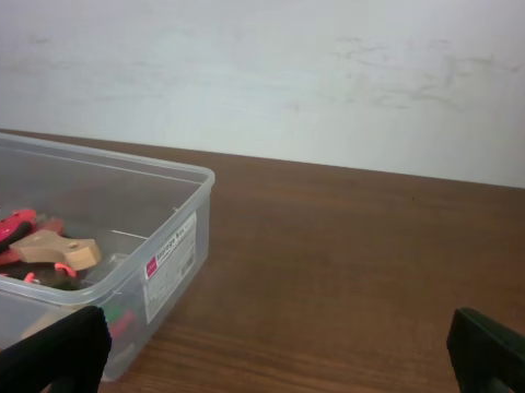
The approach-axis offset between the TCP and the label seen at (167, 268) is 6.5 inches.
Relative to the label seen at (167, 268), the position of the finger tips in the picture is lower.
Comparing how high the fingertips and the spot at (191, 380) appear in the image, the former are higher.
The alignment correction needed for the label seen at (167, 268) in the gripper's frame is 3.6 inches to the left and 4.0 inches down.
